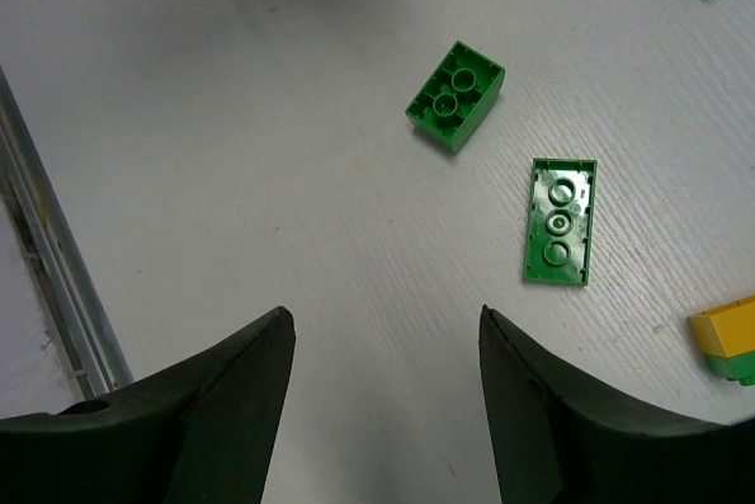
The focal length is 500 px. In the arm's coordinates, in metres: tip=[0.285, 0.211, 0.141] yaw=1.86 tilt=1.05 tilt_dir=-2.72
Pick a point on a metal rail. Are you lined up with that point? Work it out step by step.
Metal rail: at (51, 271)
Going straight down, the gripper lands at: (448, 329)
Gap right in the picture ≈ -0.279 m
Gap up in the picture ≈ 0.039 m
Picture right, in the arm's axes = (cos(yaw), sin(yaw)) = (cos(1.86), sin(1.86)) = (-0.285, 0.958)
Picture up, in the arm's axes = (-sin(yaw), cos(yaw)) = (-0.958, -0.285)
Move = gap right × picture right + gap up × picture up = -0.279 × (-0.285, 0.958) + 0.039 × (-0.958, -0.285) = (0.042, -0.278) m
New position = tip + move = (0.285, 0.211) + (0.042, -0.278) = (0.327, -0.067) m
Length of the move = √(0.042² + (-0.278)²) = 0.281 m
Lined up (within 0.02 m)? 0.281 ≥ 0.02, so no
